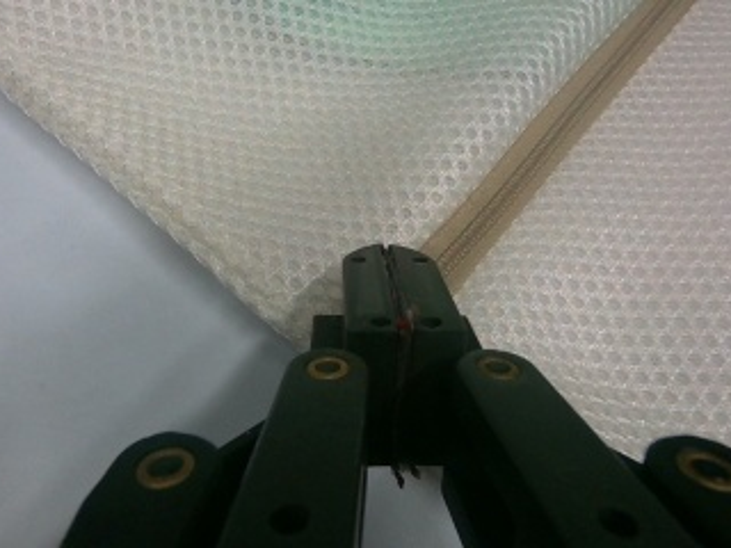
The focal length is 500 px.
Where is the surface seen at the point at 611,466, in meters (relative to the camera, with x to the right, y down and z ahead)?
(0.027, 0.021, 0.055)

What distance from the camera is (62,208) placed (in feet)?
0.379

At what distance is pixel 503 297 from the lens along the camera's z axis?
103 millimetres

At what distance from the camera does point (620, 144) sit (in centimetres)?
14.3

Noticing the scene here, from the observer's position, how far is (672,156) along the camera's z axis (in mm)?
143

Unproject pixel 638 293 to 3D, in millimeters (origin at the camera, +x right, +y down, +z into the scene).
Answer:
(58, 4, 108)

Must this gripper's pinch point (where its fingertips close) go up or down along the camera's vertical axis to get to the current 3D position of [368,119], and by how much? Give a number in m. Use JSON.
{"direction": "up", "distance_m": 0.049}

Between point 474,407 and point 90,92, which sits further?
point 90,92

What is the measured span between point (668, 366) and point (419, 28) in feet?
0.359

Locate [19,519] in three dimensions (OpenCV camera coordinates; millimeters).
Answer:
(-68, 48, 92)

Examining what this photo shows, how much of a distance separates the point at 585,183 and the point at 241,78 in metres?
0.095

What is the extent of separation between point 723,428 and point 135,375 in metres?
0.119

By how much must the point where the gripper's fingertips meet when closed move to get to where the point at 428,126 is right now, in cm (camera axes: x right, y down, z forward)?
(1.3, -4.6, 1.6)

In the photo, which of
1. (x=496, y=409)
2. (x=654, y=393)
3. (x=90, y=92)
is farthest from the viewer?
(x=90, y=92)

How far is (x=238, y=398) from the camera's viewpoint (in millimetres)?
106

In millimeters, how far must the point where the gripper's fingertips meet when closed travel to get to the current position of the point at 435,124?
51

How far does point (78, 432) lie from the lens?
0.099 meters

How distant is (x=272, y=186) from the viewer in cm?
12.2

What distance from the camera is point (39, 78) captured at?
0.121 meters

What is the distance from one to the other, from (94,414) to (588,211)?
12.0 cm

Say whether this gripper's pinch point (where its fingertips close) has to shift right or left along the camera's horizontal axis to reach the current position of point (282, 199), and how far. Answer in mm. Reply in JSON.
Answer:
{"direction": "left", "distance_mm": 23}

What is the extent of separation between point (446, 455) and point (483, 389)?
0.67 inches

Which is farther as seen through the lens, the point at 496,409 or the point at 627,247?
the point at 627,247

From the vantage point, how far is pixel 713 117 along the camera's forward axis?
0.150m

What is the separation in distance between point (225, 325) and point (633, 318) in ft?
0.288

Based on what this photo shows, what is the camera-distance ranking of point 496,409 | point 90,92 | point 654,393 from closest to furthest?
point 496,409 → point 654,393 → point 90,92

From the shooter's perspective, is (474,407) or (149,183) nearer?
(474,407)
